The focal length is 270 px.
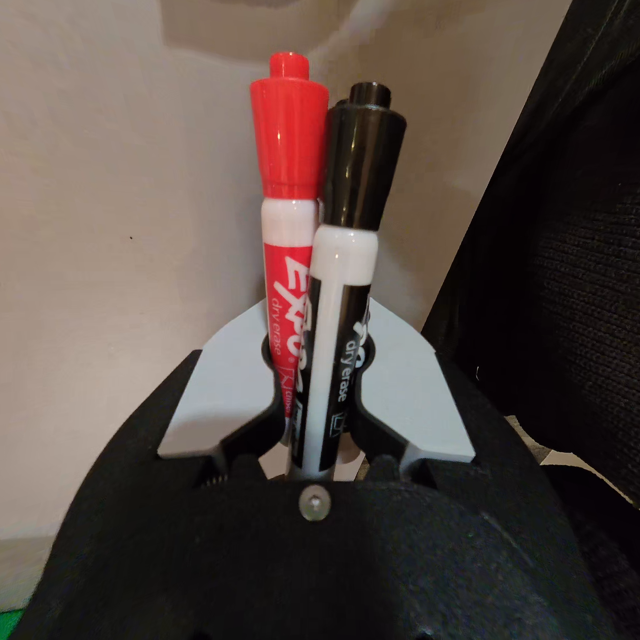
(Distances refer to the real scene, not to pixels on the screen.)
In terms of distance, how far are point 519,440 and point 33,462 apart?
231mm

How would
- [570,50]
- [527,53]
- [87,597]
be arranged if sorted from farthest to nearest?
[570,50] → [527,53] → [87,597]

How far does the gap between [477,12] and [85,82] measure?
0.155m

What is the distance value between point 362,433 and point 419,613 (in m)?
0.036

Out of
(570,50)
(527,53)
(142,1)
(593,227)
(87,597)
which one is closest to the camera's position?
(87,597)

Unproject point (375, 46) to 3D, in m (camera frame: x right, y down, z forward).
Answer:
(0.022, -0.110, 0.108)

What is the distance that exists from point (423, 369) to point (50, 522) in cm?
25.0

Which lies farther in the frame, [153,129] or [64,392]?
[64,392]

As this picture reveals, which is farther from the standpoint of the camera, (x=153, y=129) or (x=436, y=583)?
(x=153, y=129)

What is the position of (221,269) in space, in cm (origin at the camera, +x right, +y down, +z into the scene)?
(-4.8, -2.5, 13.1)

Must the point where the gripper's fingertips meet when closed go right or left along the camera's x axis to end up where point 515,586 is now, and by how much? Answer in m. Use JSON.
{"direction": "right", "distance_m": 0.031}

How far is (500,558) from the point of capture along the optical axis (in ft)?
0.143

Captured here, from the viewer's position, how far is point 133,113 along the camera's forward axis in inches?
3.87

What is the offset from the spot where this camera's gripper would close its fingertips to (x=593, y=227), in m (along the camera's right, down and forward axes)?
(0.175, -0.050, 0.025)

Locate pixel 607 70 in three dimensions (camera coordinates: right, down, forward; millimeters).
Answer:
(207, -180, 194)

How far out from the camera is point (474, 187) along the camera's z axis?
0.147 m

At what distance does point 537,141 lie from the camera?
0.708ft

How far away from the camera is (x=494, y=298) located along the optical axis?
237 millimetres

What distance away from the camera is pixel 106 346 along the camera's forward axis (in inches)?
5.22

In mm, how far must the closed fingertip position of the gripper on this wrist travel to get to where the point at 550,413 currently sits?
197

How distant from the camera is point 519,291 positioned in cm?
20.9

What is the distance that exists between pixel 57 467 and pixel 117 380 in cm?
7.1

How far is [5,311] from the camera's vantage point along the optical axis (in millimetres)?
115

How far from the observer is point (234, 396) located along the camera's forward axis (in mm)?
76

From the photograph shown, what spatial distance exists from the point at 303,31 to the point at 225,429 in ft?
0.462

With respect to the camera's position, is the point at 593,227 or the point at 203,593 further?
the point at 593,227

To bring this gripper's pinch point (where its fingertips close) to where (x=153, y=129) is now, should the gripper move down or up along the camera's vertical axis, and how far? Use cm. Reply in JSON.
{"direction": "up", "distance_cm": 6.3}
